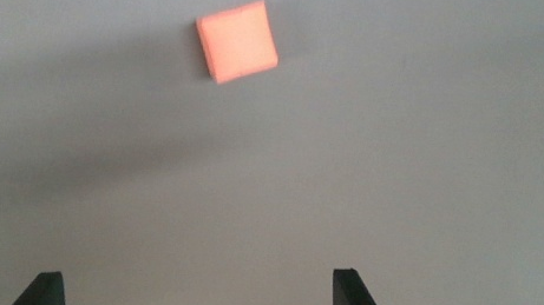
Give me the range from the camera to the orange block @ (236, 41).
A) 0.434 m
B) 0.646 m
A
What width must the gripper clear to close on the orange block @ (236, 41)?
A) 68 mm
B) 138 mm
A
